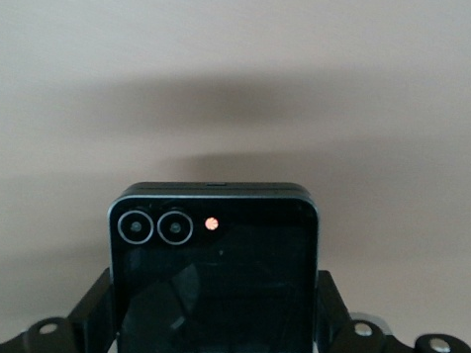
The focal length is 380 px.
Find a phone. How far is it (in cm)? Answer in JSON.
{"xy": [215, 258], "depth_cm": 13.3}
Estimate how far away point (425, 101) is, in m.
0.233
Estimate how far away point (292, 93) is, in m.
0.221
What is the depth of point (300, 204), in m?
0.131
